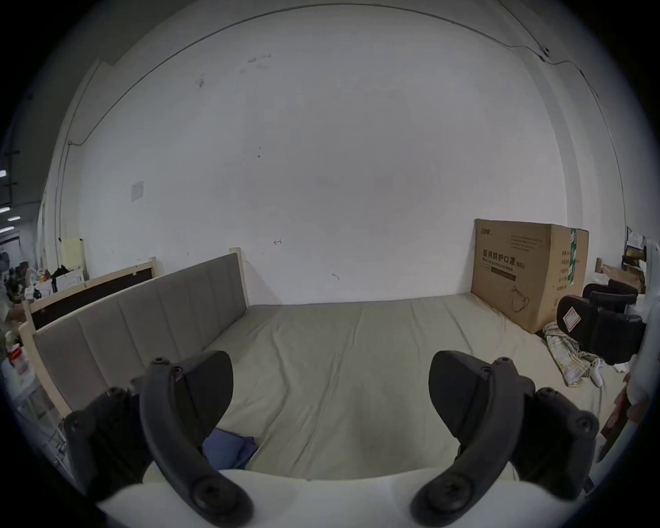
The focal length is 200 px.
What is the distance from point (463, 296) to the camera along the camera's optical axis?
104.6cm

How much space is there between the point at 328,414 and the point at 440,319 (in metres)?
0.691

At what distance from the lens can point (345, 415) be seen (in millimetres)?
404

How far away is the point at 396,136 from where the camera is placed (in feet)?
3.107

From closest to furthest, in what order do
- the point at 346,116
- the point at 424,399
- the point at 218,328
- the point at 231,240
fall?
the point at 424,399, the point at 218,328, the point at 346,116, the point at 231,240

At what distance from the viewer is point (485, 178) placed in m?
0.946

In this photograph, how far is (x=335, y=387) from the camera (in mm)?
508

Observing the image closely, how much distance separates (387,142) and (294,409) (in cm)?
129.4

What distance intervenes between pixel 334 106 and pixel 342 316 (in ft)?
4.001

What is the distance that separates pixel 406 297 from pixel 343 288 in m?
0.399

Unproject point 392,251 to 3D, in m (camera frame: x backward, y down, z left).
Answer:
(-1.099, -0.079, -0.362)

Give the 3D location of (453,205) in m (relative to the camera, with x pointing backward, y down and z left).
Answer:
(-1.013, -0.364, -0.757)

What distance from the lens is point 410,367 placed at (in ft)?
1.828

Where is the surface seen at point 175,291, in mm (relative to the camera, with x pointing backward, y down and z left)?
(-585, 99, 584)

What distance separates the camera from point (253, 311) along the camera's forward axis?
110.3 centimetres

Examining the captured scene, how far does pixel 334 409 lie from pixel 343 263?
2.650 ft

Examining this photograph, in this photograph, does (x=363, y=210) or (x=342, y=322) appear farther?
(x=363, y=210)

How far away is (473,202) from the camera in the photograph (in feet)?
3.266

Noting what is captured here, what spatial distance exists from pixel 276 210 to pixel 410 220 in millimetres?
780

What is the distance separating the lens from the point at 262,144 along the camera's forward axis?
3.285ft

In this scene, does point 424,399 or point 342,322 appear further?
point 342,322

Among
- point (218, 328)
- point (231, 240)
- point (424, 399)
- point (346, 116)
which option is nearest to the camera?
point (424, 399)
